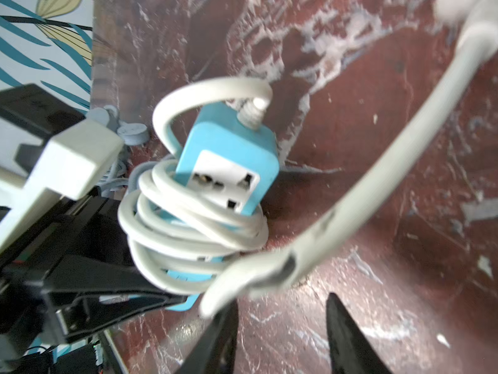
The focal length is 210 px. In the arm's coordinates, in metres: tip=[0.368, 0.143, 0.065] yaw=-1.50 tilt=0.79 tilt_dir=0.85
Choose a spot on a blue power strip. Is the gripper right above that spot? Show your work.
Blue power strip: at (227, 152)
Spot straight below the gripper: (329, 270)
Gap right in the picture ≈ -0.025 m
Gap up in the picture ≈ 0.066 m
Picture right, in the arm's axes = (cos(yaw), sin(yaw)) = (cos(-1.50), sin(-1.50)) = (0.071, -0.997)
Picture up, in the arm's axes = (-sin(yaw), cos(yaw)) = (0.997, 0.071)
Move = gap right * picture right + gap up * picture up = -0.025 * (0.071, -0.997) + 0.066 * (0.997, 0.071) = (0.064, 0.030) m
Target = tip + move = (0.368, 0.143) + (0.064, 0.030) = (0.432, 0.173) m
Length of the move = sqrt(0.064^2 + 0.030^2) = 0.071 m
Lined up (within 0.02 m)? 0.071 >= 0.02, so no
